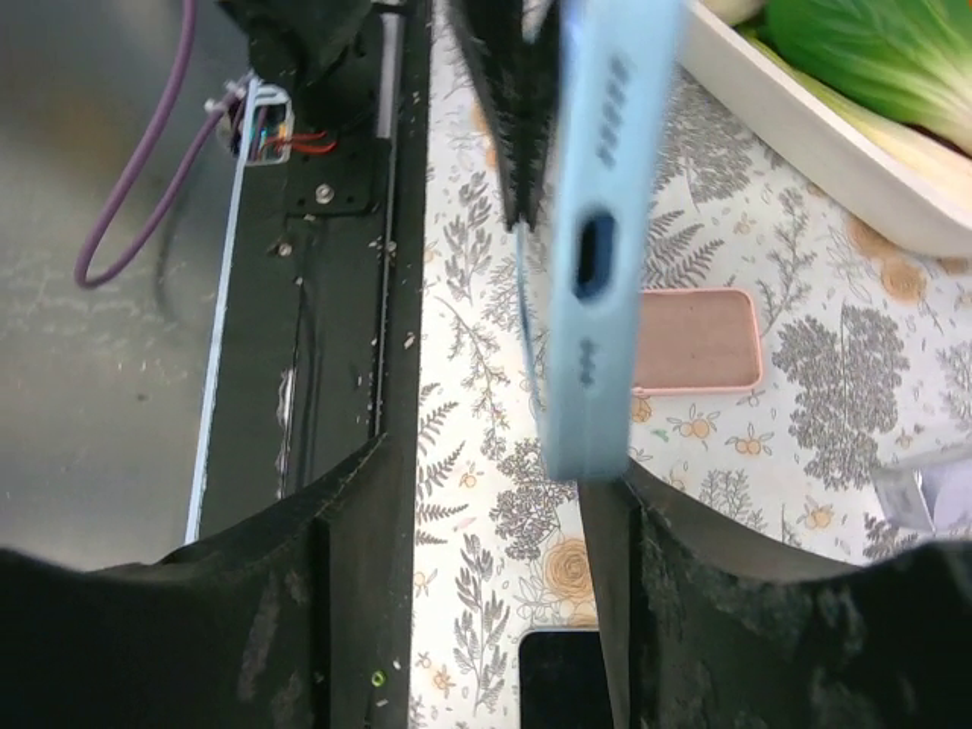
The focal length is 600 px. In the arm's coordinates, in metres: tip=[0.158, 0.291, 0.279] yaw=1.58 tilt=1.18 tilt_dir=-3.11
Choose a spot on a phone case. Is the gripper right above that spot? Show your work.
Phone case: at (608, 227)
Where the gripper would land: (515, 521)
Gap right in the image ≈ 0.021 m
Gap up in the image ≈ 0.013 m
Image right, in the arm's axes = (cos(yaw), sin(yaw)) = (cos(1.58), sin(1.58)) = (-0.009, 1.000)
Image up, in the arm's axes = (-sin(yaw), cos(yaw)) = (-1.000, -0.009)
Move = gap right × image right + gap up × image up = 0.021 × (-0.009, 1.000) + 0.013 × (-1.000, -0.009) = (-0.013, 0.021) m
New position = tip + move = (0.158, 0.291) + (-0.013, 0.021) = (0.145, 0.312) m
Distance to move = √((-0.013)² + 0.021²) = 0.025 m
Lined up (within 0.02 m)? 0.025 ≥ 0.02, so no
